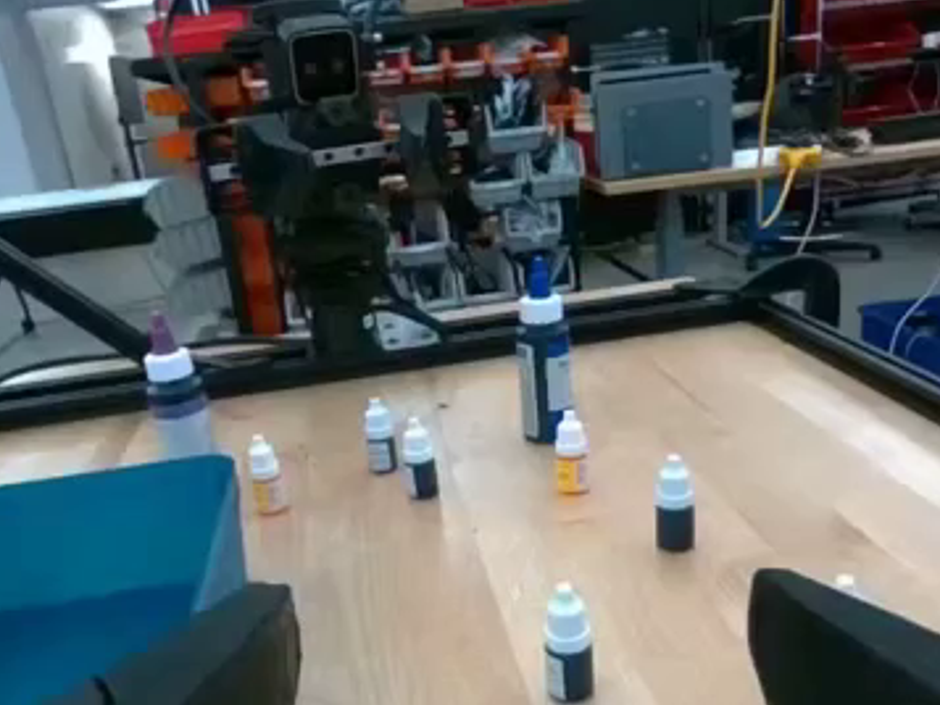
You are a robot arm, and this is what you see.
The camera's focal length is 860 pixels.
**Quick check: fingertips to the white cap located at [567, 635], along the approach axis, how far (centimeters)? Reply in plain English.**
Approximately 18.5 cm.

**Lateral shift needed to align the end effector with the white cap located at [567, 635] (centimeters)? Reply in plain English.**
Looks like 3.4 cm right.

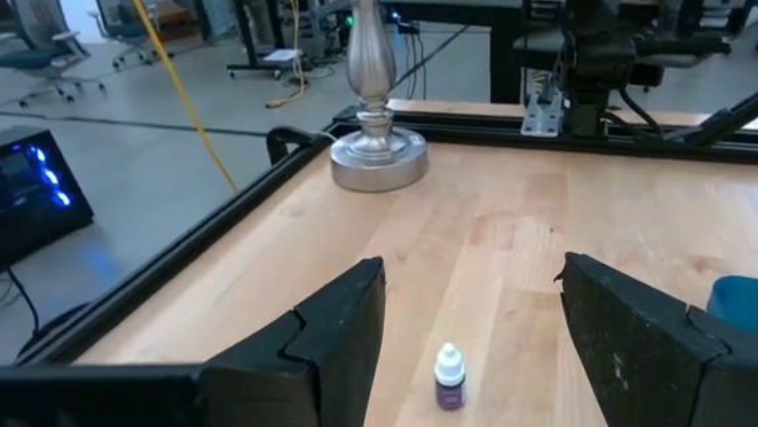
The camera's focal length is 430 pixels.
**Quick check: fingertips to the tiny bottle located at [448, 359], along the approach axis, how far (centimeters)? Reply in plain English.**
Approximately 11.8 cm.

